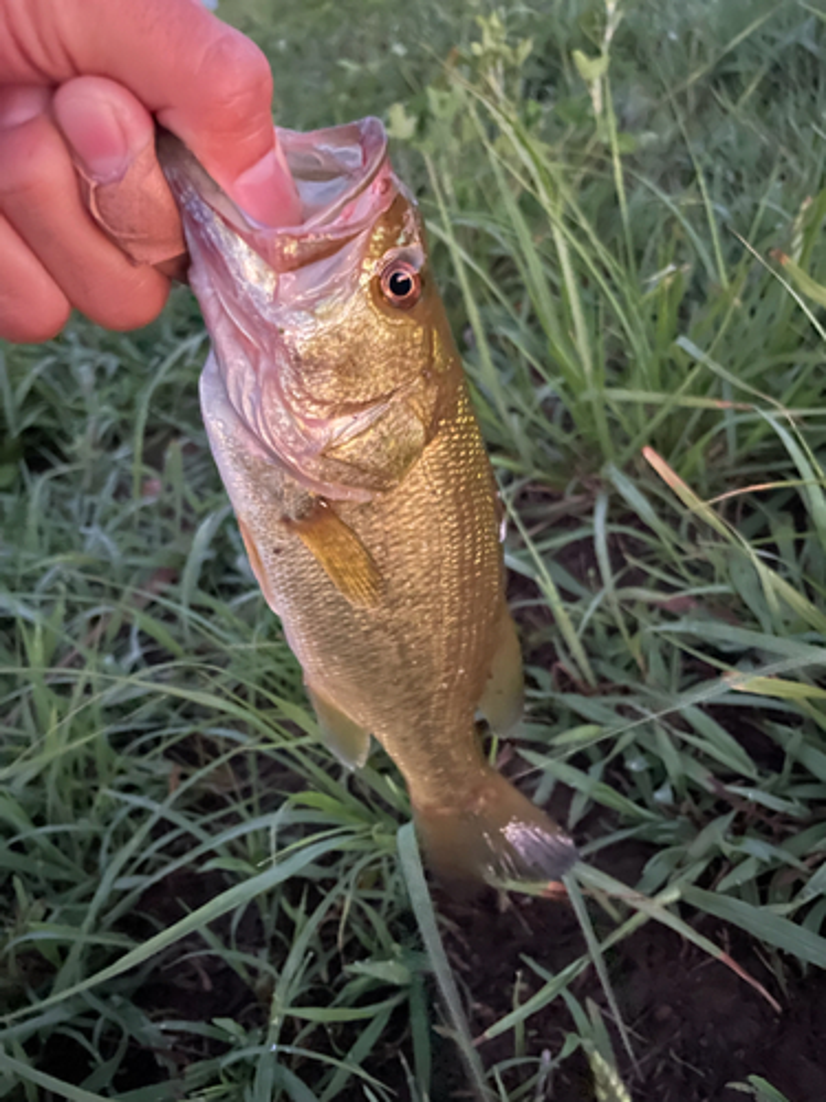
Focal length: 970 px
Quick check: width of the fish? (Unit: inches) 2.7
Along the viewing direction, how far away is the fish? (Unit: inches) 10.3
